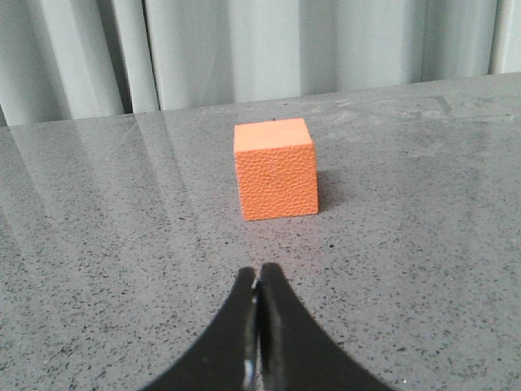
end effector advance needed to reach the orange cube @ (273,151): 0.180 metres
